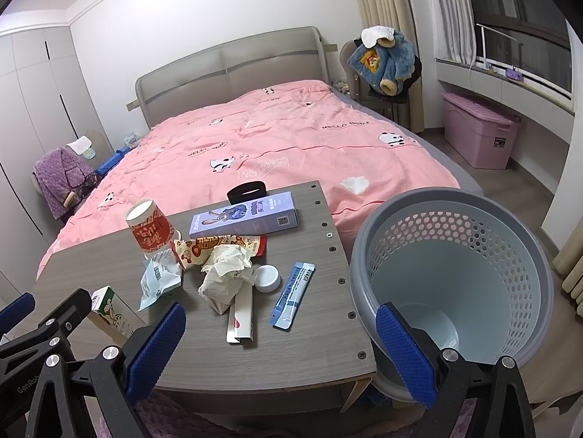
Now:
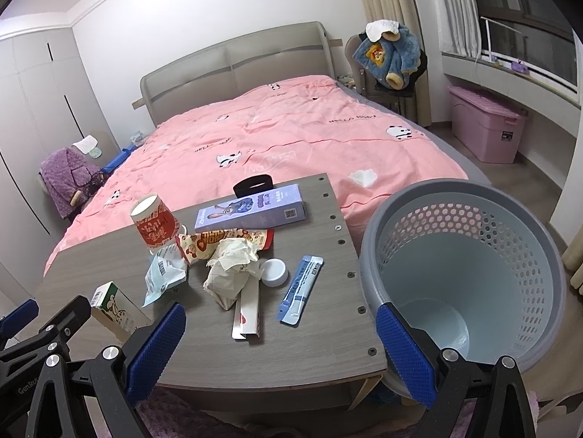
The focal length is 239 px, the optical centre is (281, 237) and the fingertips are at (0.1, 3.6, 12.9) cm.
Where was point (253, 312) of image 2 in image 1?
[246, 317]
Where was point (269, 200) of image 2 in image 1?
[262, 207]
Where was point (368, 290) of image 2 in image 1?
[358, 296]
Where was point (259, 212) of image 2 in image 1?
[253, 219]
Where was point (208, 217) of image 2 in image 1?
[202, 223]
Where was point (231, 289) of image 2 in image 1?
[225, 294]
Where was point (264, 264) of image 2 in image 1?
[257, 270]
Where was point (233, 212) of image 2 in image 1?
[227, 218]
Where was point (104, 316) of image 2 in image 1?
[102, 320]
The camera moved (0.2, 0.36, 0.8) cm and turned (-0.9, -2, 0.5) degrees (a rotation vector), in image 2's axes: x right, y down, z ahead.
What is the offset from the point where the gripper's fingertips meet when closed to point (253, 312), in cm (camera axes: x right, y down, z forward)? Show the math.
Match in image 1: (246, 317)
Lens distortion: small
Without the rotation = (246, 317) rotated by (0.9, 2, -0.5) degrees = (255, 313)
Parallax in x = 255 - 253 = 2 px, too small to triangulate
Estimated depth ~ 22.0 cm
Right of the camera ~ -2.7 cm
Down from the camera ~ 7.2 cm
From the fingertips = (right, down, depth) - fingertips = (-2.7, 7.2, 22.0) - (0.1, 3.6, 12.9) = (-2.8, 3.6, 9.1) cm
Between the fingers? no
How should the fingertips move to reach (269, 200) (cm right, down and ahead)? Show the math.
Match in image 1: (262, 207)
Lens distortion: small
Without the rotation = (262, 207) rotated by (0.9, 2, -0.5) degrees = (270, 203)
Parallax in y = 203 - 200 = 3 px, too small to triangulate
Estimated depth ~ 31.5 cm
Right of the camera = (x - centre x) * depth / focal length = (269 - 281) * 31.5 / 239 = -1.6 cm
Down from the camera = (y - centre y) * depth / focal length = (200 - 237) * 31.5 / 239 = -4.9 cm
From the fingertips = (right, down, depth) - fingertips = (-1.6, -4.9, 31.5) - (0.1, 3.6, 12.9) = (-1.7, -8.5, 18.6) cm
Between the fingers? no
